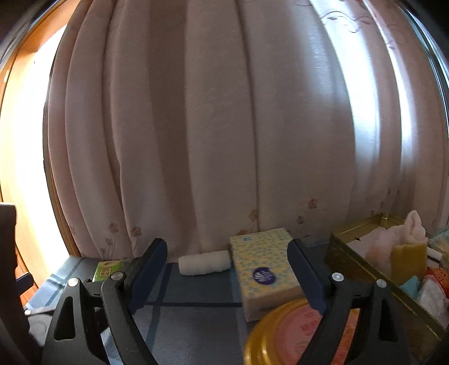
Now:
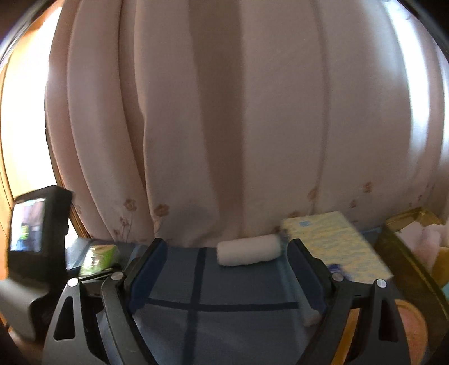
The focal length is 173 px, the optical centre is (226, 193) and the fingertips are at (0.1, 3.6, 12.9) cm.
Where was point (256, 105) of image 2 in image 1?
[198, 148]
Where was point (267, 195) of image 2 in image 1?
[214, 217]
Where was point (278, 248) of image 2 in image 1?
[228, 261]
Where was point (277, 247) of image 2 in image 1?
[227, 260]
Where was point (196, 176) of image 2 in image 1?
[158, 204]
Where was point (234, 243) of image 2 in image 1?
[191, 257]
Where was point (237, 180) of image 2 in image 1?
[190, 207]
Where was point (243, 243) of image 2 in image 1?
[199, 257]
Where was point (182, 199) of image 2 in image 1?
[150, 222]
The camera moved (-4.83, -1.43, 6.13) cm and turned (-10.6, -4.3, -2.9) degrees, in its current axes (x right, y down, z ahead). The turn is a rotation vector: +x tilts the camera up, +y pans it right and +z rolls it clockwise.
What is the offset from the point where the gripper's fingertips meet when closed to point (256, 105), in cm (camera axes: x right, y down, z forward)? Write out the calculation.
In image 1: (198, 148)
Lens distortion: too large to triangulate
Depth: about 14.8 cm
Right of the camera: about 2.9 cm
Down from the camera: about -8.3 cm
From the fingertips = (right, down, depth) - fingertips = (2.9, -8.3, 14.8) - (0.1, 3.6, 12.9) = (2.8, -11.9, 1.9) cm
Is that point where the fingertips would close? no
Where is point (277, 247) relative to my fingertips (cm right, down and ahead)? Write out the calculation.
In image 1: (227, 260)
Lens distortion: too large to triangulate
Depth: about 20.6 cm
Right of the camera: about 6.5 cm
Down from the camera: about 6.9 cm
From the fingertips = (right, down, depth) - fingertips = (6.5, 6.9, 20.6) - (0.1, 3.6, 12.9) = (6.4, 3.3, 7.7) cm
Is that point where the fingertips would close? no
